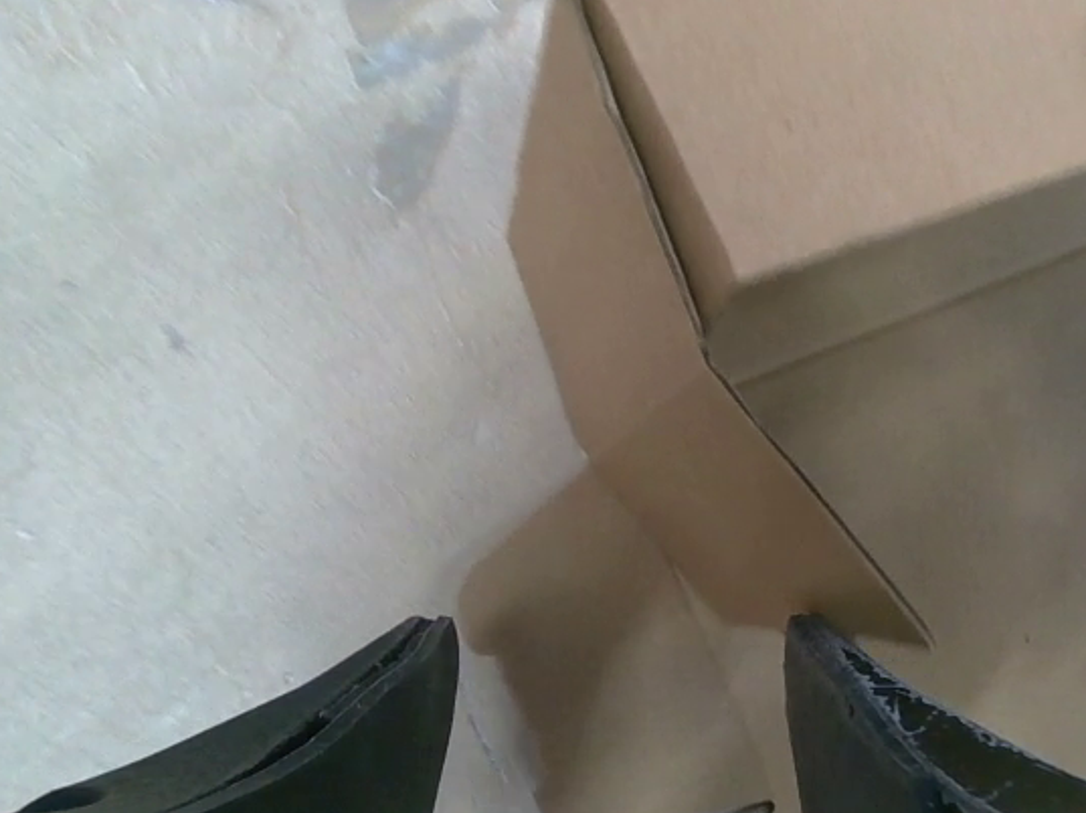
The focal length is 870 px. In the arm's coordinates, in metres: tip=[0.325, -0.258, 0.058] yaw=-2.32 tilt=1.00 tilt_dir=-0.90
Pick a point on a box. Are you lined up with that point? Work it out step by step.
Box: at (842, 128)
Going straight down, the gripper lands at: (579, 634)
Gap right in the image: about 0.017 m
Gap up in the image: about 0.064 m
Image right, in the arm's axes = (cos(yaw), sin(yaw)) = (cos(-2.32), sin(-2.32)) = (-0.681, -0.732)
Image up, in the arm's axes = (-sin(yaw), cos(yaw)) = (0.732, -0.681)
Move = gap right * image right + gap up * image up = 0.017 * (-0.681, -0.732) + 0.064 * (0.732, -0.681) = (0.035, -0.056) m
Target = tip + move = (0.325, -0.258) + (0.035, -0.056) = (0.360, -0.314) m
Distance to move = sqrt(0.035^2 + (-0.056)^2) = 0.066 m
Lined up (within 0.02 m)? 0.066 >= 0.02, so no
